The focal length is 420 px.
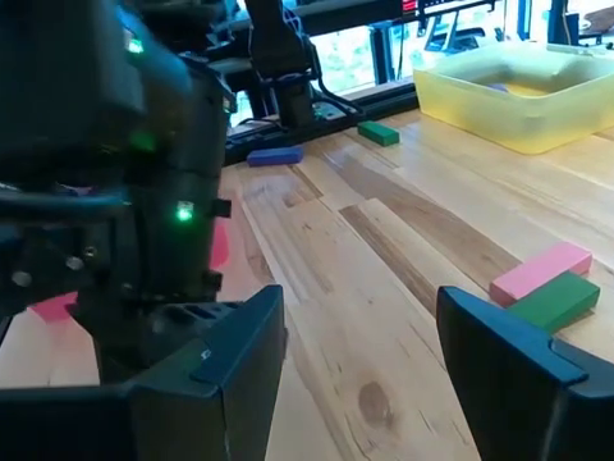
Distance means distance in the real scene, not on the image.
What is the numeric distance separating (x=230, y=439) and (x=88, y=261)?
0.138 meters

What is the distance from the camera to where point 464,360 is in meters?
0.089

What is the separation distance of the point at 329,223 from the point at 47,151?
0.298 meters

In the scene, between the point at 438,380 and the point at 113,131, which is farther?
the point at 438,380

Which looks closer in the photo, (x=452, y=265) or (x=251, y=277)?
(x=452, y=265)

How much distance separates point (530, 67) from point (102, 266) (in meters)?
0.677

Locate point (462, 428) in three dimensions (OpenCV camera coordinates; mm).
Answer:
(82, 104, 213)

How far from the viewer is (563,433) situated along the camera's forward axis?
0.191 feet

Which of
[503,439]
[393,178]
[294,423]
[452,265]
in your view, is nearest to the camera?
[503,439]

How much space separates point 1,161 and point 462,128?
20.70 inches

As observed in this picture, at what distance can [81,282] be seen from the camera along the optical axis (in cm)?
17.9

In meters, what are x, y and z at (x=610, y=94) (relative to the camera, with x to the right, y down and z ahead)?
(0.332, -0.149, 0.433)

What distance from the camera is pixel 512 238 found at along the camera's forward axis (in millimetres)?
334

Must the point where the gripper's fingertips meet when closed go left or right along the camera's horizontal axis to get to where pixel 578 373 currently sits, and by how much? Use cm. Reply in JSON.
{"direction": "right", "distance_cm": 2.5}

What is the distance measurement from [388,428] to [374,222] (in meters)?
0.213

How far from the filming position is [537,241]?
1.067 feet

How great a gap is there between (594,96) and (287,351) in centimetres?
41.8

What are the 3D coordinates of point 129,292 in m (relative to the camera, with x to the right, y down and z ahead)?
(-0.076, 0.027, 0.183)

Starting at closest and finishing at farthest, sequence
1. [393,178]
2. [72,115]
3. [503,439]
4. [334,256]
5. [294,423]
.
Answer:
[503,439], [72,115], [294,423], [334,256], [393,178]

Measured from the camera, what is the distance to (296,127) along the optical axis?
61.9 cm

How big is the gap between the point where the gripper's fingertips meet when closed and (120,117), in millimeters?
98

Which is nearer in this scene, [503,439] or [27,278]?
[503,439]

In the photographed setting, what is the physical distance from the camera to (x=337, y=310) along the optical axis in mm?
307

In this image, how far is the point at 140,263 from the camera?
0.608 ft

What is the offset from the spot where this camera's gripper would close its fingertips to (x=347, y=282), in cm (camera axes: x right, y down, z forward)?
(1.6, 2.3, 22.3)

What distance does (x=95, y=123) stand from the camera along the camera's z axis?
13.2cm

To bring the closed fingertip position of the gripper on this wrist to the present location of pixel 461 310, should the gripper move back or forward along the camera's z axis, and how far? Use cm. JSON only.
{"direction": "back", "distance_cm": 1.9}
